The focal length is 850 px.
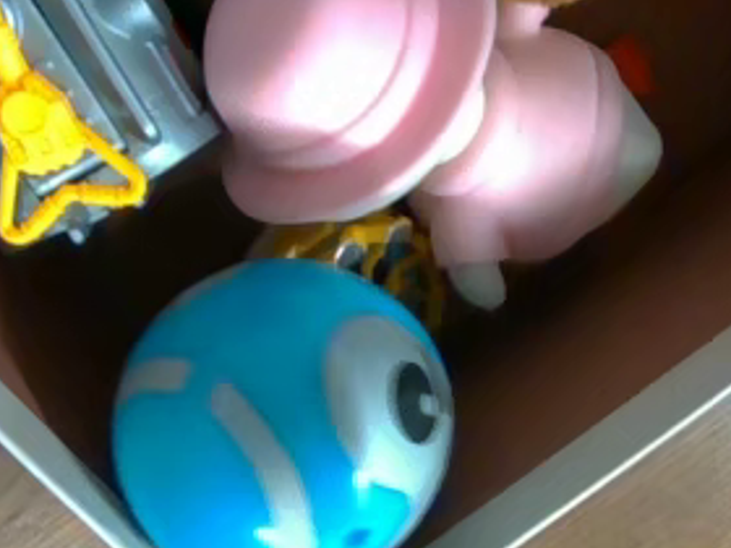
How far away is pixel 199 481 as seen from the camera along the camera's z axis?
0.432 ft

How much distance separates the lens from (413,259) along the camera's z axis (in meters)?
0.199

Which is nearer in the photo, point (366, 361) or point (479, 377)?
point (366, 361)

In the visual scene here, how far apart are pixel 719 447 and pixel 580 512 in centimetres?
4.8

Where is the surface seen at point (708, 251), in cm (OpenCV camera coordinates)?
(7.7, -0.5, 18.8)

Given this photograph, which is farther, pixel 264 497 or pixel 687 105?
pixel 687 105

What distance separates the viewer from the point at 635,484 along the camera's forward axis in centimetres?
26.2

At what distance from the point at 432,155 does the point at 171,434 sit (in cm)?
6.6

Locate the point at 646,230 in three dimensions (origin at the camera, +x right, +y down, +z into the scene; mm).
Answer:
(74, -11, 222)

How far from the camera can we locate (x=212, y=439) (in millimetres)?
132

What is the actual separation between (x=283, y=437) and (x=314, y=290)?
0.026 meters

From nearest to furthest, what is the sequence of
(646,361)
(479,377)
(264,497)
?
(264,497) < (646,361) < (479,377)

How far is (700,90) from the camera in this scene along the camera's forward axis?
0.749 feet

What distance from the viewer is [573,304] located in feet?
0.702

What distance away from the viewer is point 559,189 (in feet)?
0.614

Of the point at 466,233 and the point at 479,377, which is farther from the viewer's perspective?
the point at 479,377

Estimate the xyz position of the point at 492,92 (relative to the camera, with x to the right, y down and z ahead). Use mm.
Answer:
(26, -37, 174)

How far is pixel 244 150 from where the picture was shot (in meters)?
0.163

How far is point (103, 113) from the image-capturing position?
0.142 m

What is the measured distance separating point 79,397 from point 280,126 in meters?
0.065

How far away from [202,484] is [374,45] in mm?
79

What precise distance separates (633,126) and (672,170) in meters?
0.050

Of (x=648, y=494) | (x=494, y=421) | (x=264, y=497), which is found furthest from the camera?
(x=648, y=494)
